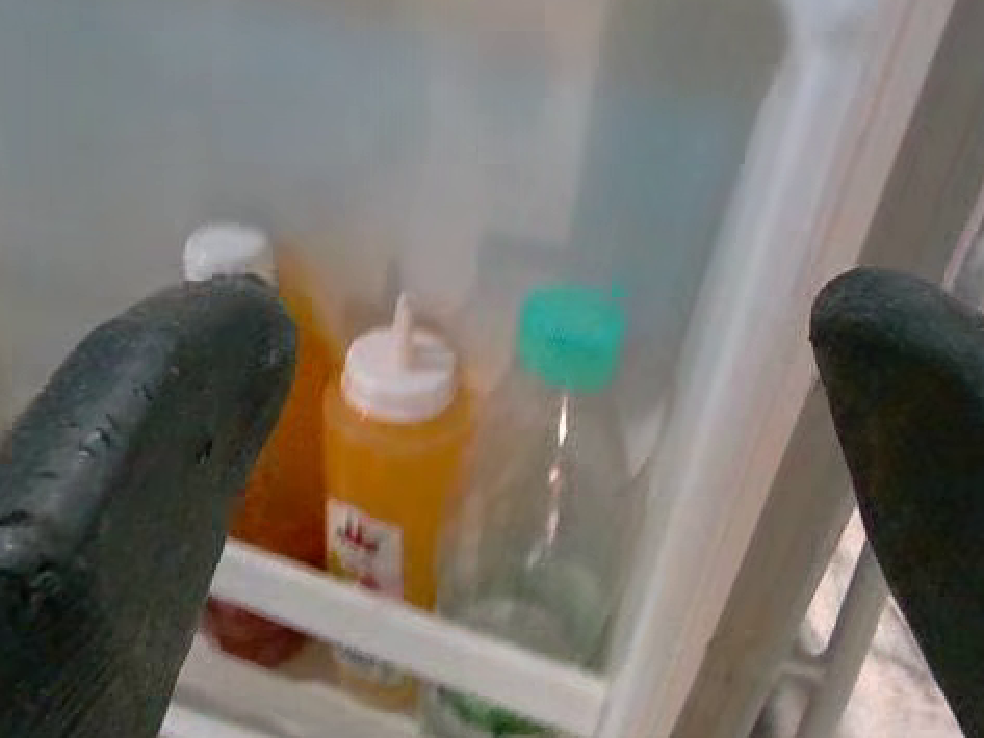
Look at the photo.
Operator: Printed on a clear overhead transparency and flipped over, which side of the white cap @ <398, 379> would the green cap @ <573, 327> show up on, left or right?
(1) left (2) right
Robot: (1) left
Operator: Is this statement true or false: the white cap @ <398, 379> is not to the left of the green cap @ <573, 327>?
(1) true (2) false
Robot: (2) false
